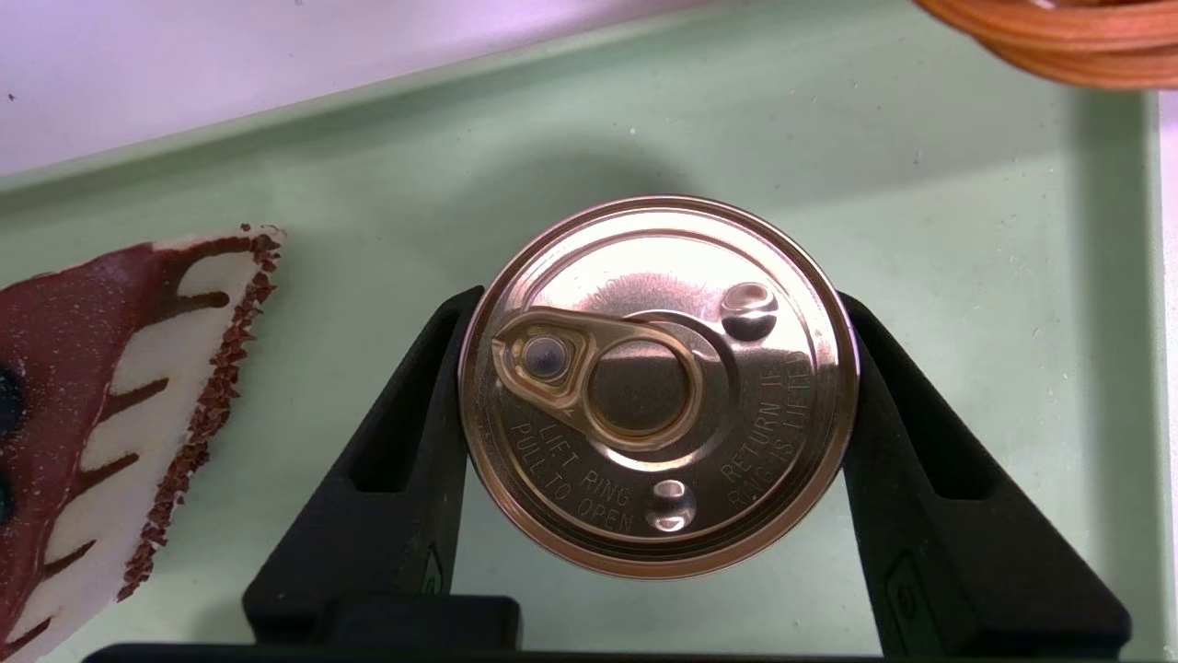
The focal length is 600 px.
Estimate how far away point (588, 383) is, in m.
0.10
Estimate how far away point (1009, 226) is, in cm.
12.9
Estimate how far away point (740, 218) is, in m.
0.09
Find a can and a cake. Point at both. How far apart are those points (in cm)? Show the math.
Can: at (660, 360), depth ≈ 9.4 cm
Cake: at (124, 328), depth ≈ 9.2 cm
Offset in the image plane ≈ 8.3 cm
Depth offset = 9.4 - 9.2 = 0.2 cm
Straight-line distance = √(offset in the image plane² + depth offset²) = √(8.3² + 0.2²) = 8.3 cm
